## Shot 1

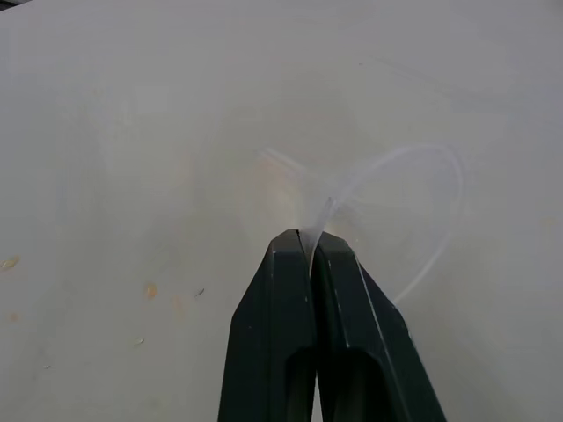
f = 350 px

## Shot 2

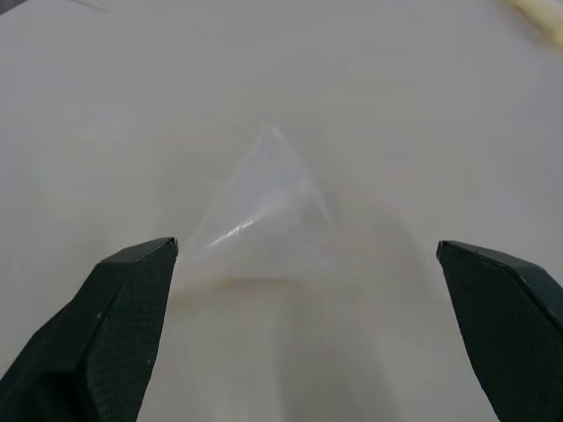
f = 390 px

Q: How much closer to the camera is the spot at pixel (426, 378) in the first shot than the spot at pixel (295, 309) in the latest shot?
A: 6.6 cm
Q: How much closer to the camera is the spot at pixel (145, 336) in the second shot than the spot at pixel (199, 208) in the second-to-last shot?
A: 7.0 cm
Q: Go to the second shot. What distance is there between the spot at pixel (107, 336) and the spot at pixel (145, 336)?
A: about 1.5 cm
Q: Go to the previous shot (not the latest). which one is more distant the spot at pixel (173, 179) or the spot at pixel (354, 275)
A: the spot at pixel (173, 179)
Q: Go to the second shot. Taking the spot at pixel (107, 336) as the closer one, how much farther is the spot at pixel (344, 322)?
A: about 6.0 cm
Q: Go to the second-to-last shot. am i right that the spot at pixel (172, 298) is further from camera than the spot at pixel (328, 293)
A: yes
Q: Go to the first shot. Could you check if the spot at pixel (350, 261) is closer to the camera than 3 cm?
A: no
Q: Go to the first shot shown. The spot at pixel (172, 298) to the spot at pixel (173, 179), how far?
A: about 5.7 cm
